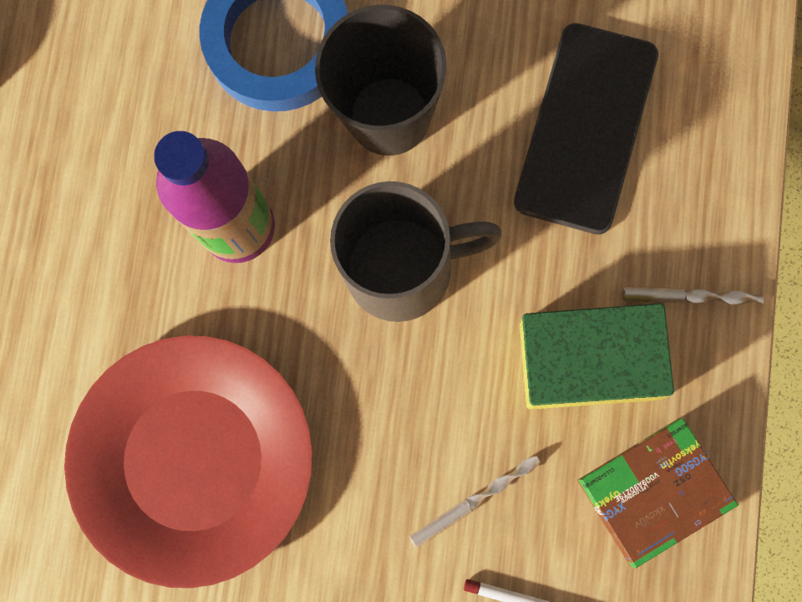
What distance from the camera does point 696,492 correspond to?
0.770 m

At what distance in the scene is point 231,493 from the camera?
2.654 feet

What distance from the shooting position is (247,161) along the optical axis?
0.854 metres

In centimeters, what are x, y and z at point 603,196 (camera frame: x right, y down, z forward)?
(14.8, -7.6, 82.7)

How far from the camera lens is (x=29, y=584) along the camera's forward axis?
2.655 feet

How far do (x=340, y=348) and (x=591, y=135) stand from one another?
0.243 meters

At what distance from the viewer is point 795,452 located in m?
1.391

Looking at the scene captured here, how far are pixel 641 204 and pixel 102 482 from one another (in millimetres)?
440

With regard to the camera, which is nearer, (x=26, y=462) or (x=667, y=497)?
(x=667, y=497)

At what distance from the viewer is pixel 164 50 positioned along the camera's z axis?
87.3cm

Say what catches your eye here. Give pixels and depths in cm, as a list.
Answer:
- mug [400,249]: 83.3 cm

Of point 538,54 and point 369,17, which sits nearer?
point 369,17

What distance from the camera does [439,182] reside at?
2.769 feet

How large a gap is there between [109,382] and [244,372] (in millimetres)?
98

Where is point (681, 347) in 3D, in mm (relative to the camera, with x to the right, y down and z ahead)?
(202, 33, 814)

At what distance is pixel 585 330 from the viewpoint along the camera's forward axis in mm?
780

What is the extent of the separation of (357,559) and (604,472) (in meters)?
0.184

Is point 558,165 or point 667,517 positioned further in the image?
point 558,165
